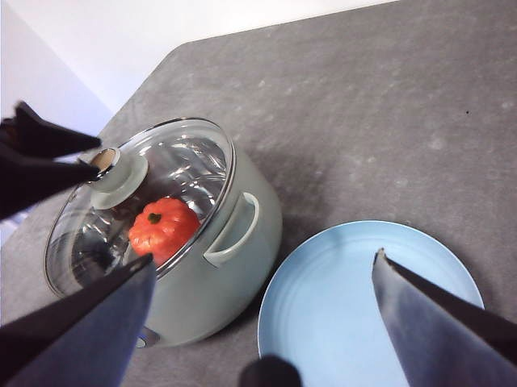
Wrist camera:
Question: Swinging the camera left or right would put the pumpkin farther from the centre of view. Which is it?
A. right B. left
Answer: A

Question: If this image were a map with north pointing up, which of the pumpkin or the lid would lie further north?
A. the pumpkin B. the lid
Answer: B

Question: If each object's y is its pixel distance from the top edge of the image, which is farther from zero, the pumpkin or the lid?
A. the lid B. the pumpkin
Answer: B

